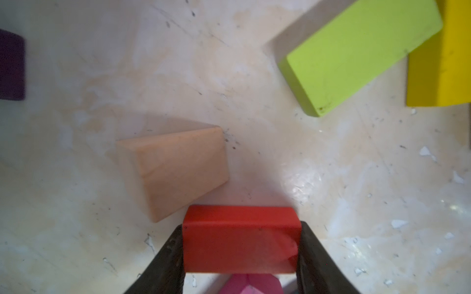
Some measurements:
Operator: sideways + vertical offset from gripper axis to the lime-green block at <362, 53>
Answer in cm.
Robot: 5.2 cm to the right and 8.8 cm up
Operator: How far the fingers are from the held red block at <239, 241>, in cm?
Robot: 1.3 cm
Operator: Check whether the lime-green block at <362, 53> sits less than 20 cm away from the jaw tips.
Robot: yep
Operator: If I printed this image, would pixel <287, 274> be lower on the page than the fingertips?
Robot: yep
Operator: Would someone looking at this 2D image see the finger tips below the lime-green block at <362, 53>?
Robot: yep
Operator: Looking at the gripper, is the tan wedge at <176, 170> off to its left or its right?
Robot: left
